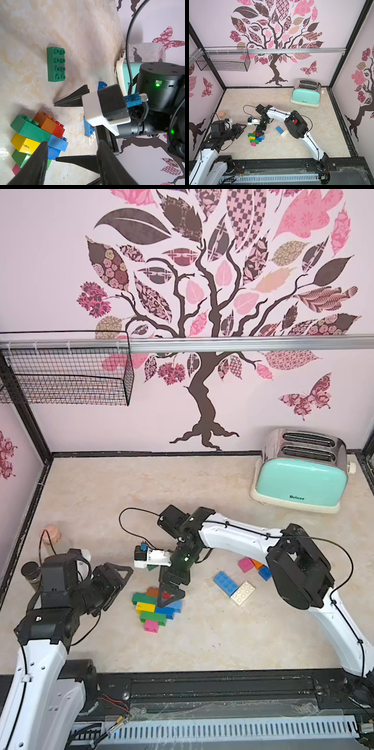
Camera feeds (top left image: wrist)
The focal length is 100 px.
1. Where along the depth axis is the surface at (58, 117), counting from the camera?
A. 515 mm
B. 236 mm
B
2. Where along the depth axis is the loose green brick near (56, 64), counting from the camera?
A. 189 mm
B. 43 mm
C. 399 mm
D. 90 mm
A
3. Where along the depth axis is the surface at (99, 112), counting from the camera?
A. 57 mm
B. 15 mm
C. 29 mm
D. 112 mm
D
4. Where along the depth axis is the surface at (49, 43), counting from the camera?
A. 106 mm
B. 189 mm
B
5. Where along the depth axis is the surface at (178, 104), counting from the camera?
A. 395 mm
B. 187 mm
B
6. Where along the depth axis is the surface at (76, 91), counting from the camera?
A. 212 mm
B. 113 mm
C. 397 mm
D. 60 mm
A
